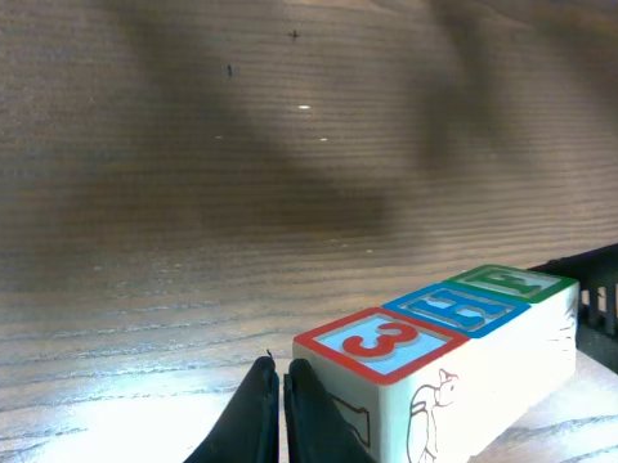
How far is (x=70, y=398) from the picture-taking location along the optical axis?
15.3 centimetres

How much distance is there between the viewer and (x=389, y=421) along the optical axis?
84 millimetres

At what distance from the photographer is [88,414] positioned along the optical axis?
0.507 feet

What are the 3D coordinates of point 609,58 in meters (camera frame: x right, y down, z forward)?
(0.203, -0.117, 0.293)

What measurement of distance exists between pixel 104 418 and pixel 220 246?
0.081 meters

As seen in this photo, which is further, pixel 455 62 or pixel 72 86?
pixel 455 62

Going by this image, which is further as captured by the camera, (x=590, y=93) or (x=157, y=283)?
(x=590, y=93)

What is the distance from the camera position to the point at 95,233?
160 millimetres

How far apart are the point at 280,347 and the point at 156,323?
55mm

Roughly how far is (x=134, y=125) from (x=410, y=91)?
141 mm

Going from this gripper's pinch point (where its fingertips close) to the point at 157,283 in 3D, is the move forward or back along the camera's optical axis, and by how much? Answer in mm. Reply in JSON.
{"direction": "forward", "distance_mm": 73}

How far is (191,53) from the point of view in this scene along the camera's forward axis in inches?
7.09

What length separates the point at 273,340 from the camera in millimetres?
186

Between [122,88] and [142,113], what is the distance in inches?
0.50

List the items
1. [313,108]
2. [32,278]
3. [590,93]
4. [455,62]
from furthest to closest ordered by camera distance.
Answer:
[590,93] → [455,62] → [313,108] → [32,278]

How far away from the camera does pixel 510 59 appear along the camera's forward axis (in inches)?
10.07

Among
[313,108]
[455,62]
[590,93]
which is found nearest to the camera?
[313,108]

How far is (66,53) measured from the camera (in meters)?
0.160

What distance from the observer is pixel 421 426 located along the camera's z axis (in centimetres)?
9.0

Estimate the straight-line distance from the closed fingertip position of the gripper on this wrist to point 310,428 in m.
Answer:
0.034

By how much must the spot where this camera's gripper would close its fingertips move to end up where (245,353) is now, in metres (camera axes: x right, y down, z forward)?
(-0.021, 0.019, 0.085)

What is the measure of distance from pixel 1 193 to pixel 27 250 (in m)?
0.023

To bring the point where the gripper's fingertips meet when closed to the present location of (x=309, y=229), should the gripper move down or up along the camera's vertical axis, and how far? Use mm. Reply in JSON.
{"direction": "up", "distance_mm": 35}

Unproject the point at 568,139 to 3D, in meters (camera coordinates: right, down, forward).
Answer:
(0.162, -0.058, 0.271)

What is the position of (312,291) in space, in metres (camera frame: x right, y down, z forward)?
(0.001, 0.028, 0.195)

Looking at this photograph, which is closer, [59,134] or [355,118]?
[59,134]

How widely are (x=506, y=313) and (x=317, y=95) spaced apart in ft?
0.441
